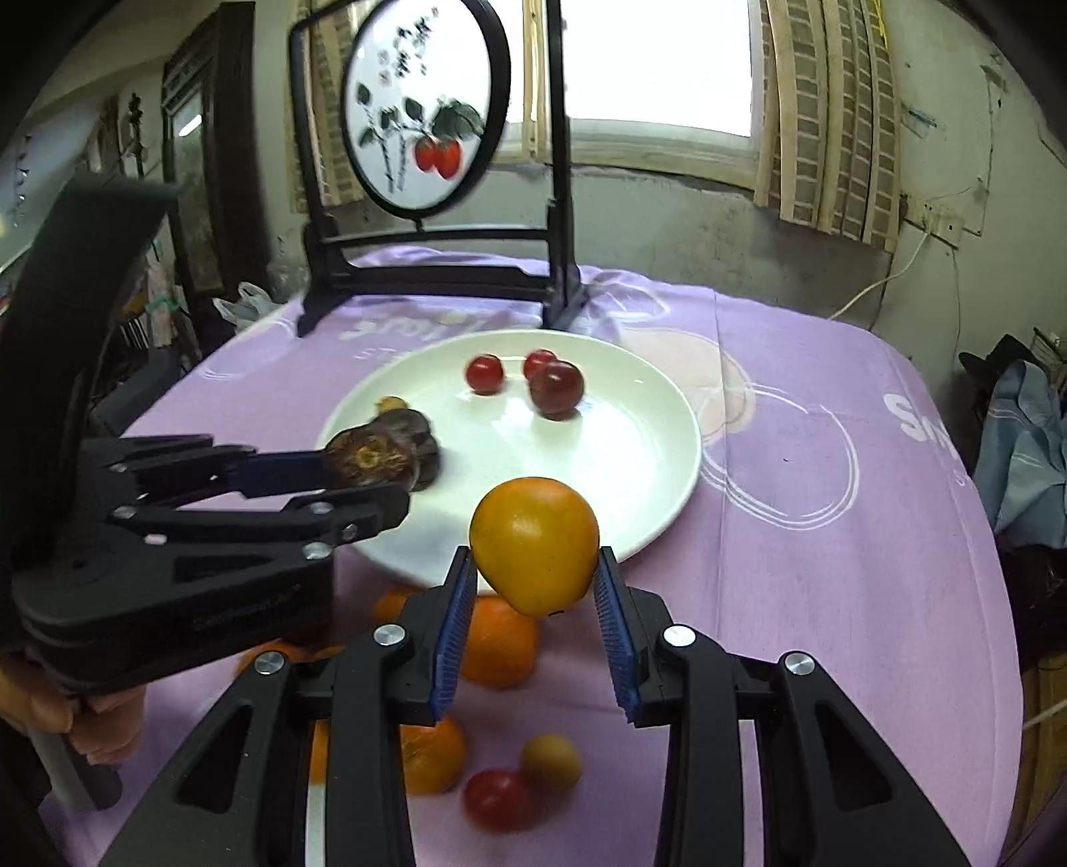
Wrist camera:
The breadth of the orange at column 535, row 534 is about 37 mm.
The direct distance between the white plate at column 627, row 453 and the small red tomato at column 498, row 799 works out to 220 mm.
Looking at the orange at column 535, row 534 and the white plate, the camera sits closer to the orange.
